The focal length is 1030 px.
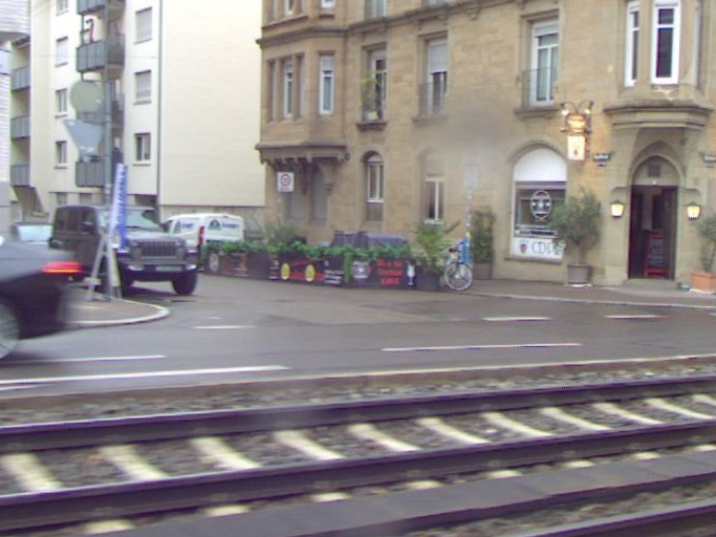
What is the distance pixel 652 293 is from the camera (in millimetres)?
22880

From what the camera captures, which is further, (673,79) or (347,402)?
(673,79)

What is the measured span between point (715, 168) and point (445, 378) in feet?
59.3

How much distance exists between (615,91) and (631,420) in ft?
56.6

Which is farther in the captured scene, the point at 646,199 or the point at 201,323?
the point at 646,199

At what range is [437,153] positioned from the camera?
3060 cm

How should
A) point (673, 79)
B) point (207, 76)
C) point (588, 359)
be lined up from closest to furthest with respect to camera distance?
point (588, 359) < point (673, 79) < point (207, 76)

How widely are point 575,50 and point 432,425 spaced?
64.9 feet

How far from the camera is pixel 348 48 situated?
33.7 metres

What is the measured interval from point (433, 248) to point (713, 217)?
20.8 feet

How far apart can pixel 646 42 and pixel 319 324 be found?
528 inches

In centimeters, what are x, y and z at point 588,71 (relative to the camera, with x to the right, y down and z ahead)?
(553, -460, 2554)

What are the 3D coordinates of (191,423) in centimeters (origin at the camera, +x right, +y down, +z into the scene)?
(-116, 102, 704)

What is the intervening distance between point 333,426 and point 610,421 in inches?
91.0

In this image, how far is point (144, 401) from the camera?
7474 millimetres

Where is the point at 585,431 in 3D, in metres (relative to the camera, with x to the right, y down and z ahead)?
(1.54, 1.07, 7.24)

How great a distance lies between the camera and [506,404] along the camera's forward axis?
8.76 metres

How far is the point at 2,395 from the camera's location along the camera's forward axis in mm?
7015

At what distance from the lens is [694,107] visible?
24506 millimetres

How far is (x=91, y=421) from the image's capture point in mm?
6697

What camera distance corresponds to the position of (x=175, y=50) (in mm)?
45576

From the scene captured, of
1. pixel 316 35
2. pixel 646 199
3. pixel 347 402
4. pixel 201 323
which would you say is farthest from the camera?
pixel 316 35
